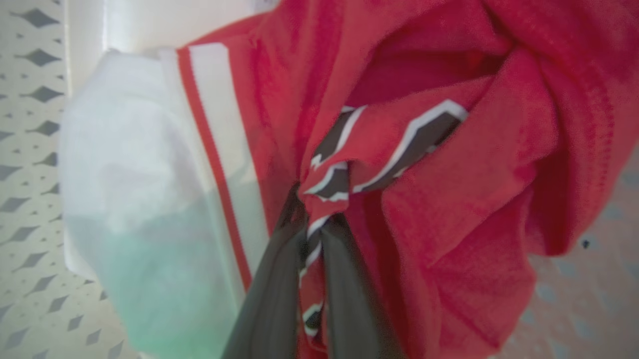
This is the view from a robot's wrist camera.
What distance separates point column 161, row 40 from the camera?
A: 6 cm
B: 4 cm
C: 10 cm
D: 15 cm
C

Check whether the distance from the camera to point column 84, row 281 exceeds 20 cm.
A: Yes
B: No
B

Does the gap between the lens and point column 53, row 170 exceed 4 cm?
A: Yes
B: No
A

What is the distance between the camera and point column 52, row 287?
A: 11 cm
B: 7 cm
A

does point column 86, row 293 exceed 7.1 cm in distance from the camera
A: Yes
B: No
A

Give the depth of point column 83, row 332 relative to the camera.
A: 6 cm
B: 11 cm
B

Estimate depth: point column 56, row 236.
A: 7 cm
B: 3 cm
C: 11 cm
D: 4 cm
C

